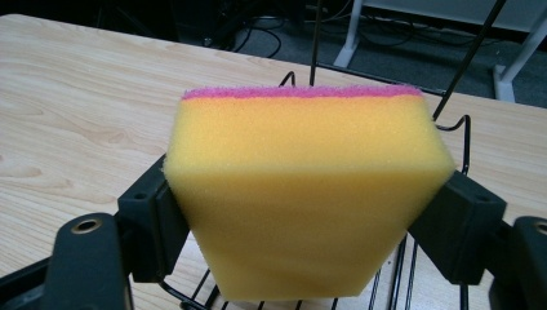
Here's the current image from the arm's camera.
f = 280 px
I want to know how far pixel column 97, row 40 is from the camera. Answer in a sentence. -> The estimated depth of pixel column 97, row 40 from the camera is 40.4 centimeters.
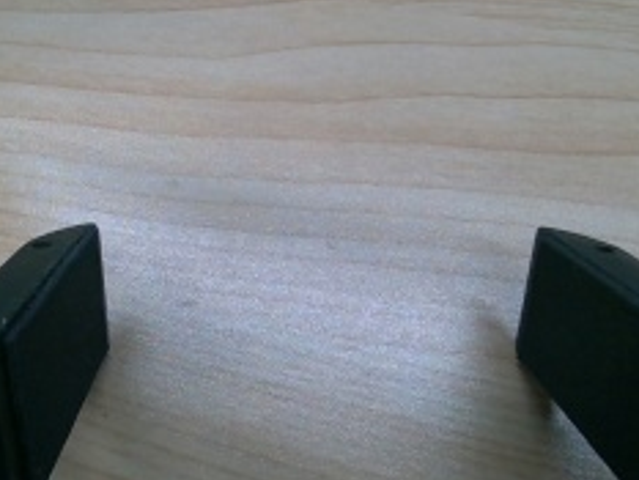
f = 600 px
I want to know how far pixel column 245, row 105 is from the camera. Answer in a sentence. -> The estimated depth of pixel column 245, row 105 from the camera is 12.8 centimeters.
